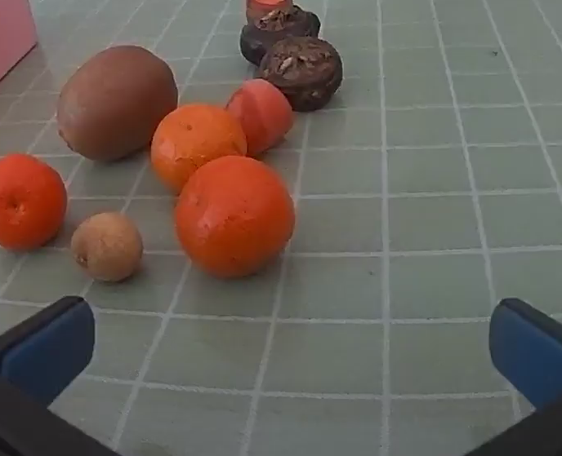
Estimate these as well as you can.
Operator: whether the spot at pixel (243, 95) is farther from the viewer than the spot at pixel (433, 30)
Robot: No
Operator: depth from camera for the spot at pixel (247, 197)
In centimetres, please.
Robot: 19.6 centimetres
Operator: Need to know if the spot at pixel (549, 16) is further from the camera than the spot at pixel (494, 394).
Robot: Yes
